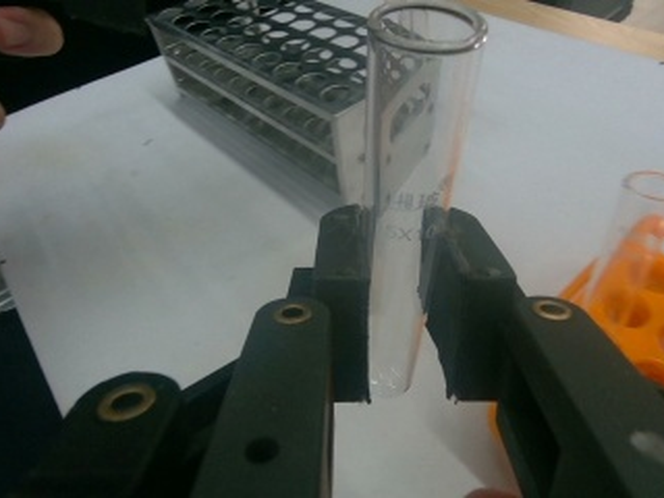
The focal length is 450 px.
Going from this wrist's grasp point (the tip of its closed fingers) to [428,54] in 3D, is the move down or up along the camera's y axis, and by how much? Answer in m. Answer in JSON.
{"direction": "up", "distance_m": 0.033}

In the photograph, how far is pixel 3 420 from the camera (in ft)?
0.921

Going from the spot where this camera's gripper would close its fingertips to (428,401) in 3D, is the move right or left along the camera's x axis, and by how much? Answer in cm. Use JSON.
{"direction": "right", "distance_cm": 2.8}

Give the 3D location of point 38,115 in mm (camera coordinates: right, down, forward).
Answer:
(-276, -127, 443)

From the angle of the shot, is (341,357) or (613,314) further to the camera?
(613,314)

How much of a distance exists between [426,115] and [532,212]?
0.233m

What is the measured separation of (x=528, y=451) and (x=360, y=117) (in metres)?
0.214

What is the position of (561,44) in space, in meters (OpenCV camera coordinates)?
(0.217, -0.193, 0.410)

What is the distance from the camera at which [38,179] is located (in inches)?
14.57

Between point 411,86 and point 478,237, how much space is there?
0.115 feet

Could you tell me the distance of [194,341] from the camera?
24.6 centimetres

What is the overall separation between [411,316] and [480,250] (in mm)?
22

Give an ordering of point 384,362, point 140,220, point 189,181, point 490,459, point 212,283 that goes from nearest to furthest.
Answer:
point 384,362 < point 490,459 < point 212,283 < point 140,220 < point 189,181

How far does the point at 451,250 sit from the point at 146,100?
427 millimetres

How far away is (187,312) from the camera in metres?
0.260

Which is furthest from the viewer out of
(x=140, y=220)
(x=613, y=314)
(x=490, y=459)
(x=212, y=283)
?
(x=140, y=220)

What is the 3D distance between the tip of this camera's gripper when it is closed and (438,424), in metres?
0.115

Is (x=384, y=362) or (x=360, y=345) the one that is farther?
(x=384, y=362)

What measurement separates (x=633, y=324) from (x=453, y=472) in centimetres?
9.3

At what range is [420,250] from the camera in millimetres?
84

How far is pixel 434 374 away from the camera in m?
0.213

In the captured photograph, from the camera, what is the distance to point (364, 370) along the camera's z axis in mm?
81

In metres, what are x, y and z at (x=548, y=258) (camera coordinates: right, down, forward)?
(0.123, 0.005, 0.247)

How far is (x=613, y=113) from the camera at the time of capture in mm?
328

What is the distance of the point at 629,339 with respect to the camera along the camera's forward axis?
6.22 inches

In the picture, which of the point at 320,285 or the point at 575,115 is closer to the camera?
the point at 320,285

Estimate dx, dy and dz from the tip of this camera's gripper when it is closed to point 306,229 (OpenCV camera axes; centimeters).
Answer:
(-3.3, -1.9, 18.0)
